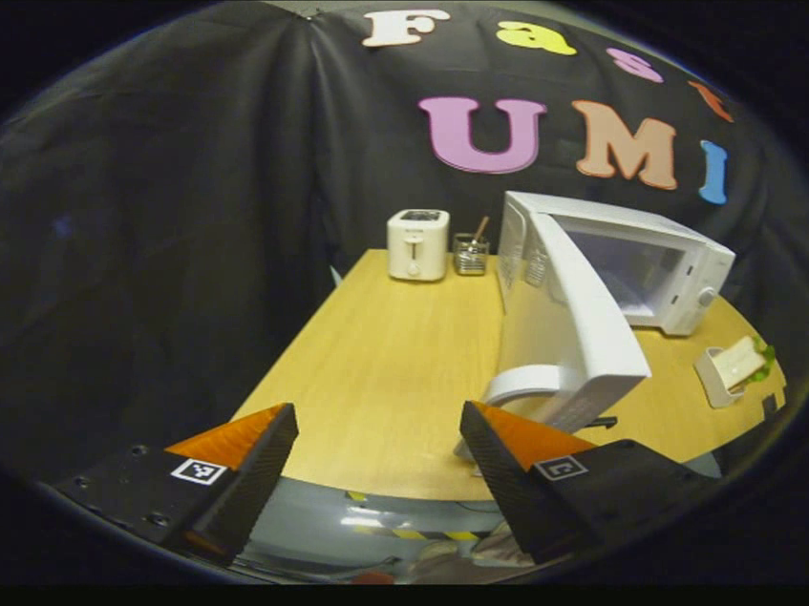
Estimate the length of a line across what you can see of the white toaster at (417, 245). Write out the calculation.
Real span ≈ 12.3 cm
Edges: (388, 245), (447, 245)
Span in pixels = 447 - 388 = 59 px
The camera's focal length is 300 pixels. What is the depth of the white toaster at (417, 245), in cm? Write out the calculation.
Distance from the camera = focal length × real span / span in pixels = 300 × 12.3 / 59 = 62.5 cm
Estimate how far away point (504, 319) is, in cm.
47.2
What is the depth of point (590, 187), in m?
0.604
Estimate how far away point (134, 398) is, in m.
0.383
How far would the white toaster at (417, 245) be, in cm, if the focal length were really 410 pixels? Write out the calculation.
Distance from the camera = focal length × real span / span in pixels = 410 × 12.3 / 59 = 85.5 cm
